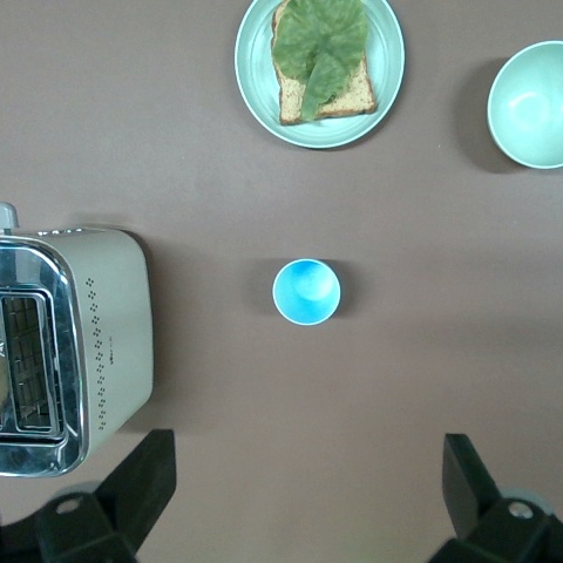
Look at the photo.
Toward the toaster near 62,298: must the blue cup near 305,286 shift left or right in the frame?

left

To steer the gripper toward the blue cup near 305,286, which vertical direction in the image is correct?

up

